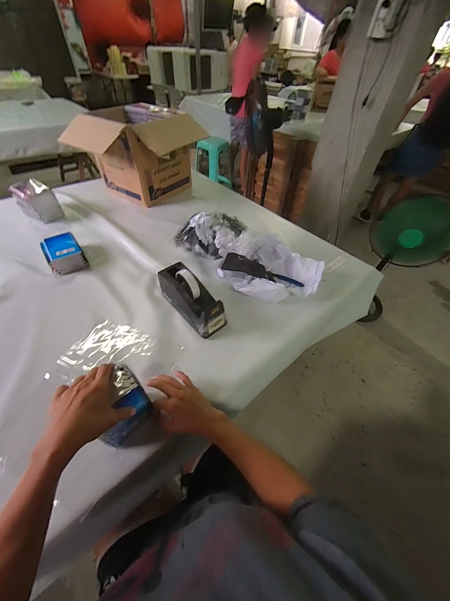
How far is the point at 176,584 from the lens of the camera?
214 mm

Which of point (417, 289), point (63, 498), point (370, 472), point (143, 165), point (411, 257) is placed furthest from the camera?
point (417, 289)

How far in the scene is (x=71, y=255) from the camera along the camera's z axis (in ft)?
2.25

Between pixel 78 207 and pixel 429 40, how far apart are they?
1529 mm

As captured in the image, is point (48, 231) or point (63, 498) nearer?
point (63, 498)

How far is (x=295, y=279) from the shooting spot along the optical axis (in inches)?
27.91

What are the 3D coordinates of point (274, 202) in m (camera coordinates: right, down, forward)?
(0.506, -1.008, 2.339)

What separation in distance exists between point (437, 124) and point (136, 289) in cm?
247.5

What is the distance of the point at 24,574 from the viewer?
0.24 metres

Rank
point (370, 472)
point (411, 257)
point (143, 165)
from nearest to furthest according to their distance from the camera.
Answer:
point (143, 165), point (370, 472), point (411, 257)

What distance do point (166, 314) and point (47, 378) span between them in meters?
0.29

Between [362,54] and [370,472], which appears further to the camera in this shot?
[370,472]

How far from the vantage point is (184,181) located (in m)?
1.09

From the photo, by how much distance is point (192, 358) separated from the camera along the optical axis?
1.749ft

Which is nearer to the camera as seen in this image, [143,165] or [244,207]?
[143,165]

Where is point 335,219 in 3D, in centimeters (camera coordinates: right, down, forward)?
(63.7, -47.0, 131.8)

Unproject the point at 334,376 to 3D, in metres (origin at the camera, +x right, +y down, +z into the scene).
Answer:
(0.645, 0.444, 1.337)

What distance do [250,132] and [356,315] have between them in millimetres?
1499

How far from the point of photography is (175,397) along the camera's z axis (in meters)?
0.41

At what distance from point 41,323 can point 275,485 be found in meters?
0.63

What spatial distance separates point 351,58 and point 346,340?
138.8 centimetres

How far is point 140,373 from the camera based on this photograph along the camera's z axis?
19.36 inches

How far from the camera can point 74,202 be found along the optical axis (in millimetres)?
945
